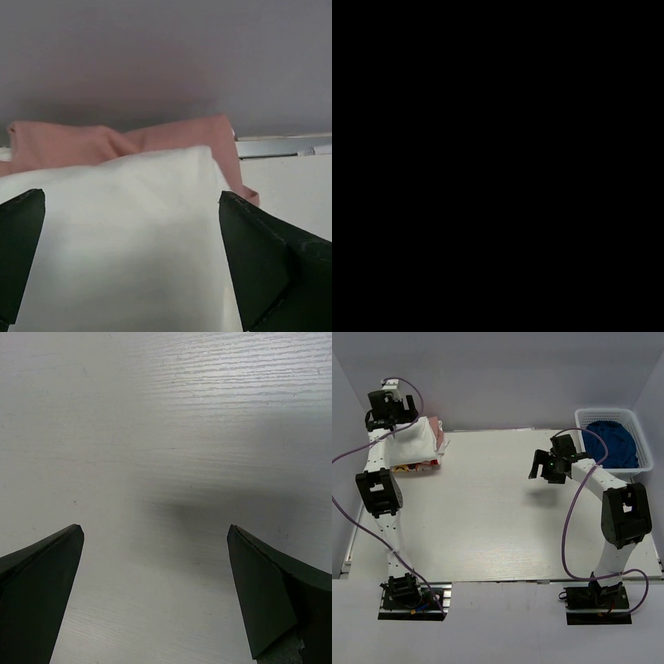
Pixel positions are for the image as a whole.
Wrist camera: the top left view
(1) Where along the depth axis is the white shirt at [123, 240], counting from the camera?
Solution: roughly 20.7 cm
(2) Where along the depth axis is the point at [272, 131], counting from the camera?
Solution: roughly 38.4 cm
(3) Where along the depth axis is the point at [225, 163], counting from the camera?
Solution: roughly 27.6 cm
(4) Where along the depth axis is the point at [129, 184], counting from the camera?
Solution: roughly 20.8 cm
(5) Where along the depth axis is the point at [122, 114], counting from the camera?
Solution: roughly 29.5 cm
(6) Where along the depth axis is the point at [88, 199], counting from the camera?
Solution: roughly 20.7 cm
